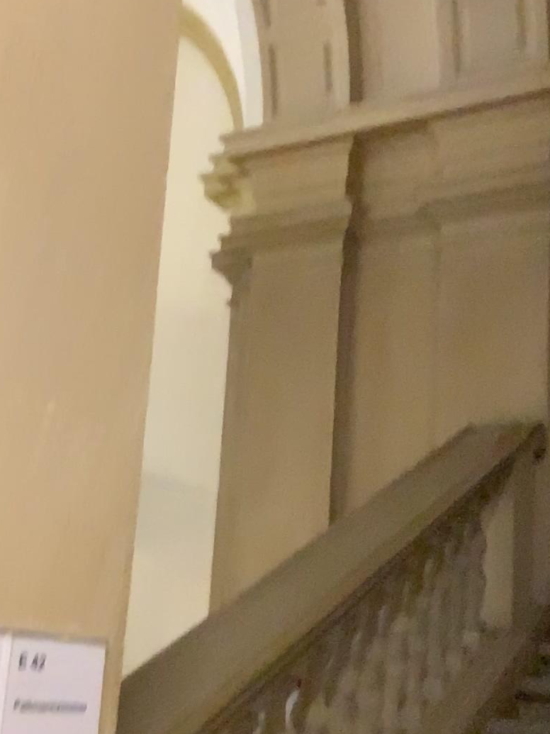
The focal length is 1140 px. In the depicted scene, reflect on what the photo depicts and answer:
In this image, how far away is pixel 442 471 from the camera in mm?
4241

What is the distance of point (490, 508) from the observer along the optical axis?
4.66m

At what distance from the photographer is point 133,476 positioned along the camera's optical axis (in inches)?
68.2

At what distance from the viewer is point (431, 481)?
13.7ft

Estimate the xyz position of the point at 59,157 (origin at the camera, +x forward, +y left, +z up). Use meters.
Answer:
(1.65, 0.31, 0.30)

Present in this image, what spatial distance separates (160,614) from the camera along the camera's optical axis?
293cm

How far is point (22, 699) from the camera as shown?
1462 mm

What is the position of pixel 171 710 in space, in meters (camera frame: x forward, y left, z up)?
(2.52, 0.23, -0.77)

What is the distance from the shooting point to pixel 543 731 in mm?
3881

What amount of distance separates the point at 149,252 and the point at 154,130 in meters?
0.21

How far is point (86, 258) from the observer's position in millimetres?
1678

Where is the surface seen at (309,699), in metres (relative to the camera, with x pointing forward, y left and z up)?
(3.22, -0.10, -0.95)

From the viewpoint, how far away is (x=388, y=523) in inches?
149
